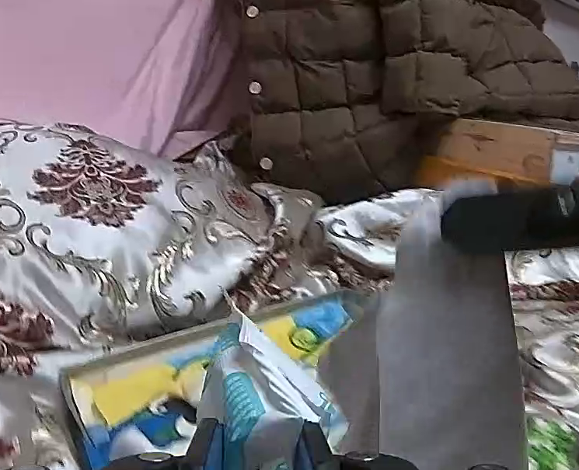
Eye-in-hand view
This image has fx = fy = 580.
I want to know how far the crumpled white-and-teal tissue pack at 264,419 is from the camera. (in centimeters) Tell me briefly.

The crumpled white-and-teal tissue pack at 264,419 is at a depth of 13.5 centimeters.

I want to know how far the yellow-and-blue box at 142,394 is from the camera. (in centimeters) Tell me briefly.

The yellow-and-blue box at 142,394 is at a depth of 53.5 centimeters.

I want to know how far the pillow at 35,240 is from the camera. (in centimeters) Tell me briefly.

The pillow at 35,240 is at a depth of 60.9 centimeters.

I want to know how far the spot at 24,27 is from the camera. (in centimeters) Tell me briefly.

The spot at 24,27 is at a depth of 89.0 centimeters.

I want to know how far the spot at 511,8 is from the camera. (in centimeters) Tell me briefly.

The spot at 511,8 is at a depth of 98.9 centimeters.

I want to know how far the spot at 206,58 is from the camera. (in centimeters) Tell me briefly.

The spot at 206,58 is at a depth of 106.7 centimeters.

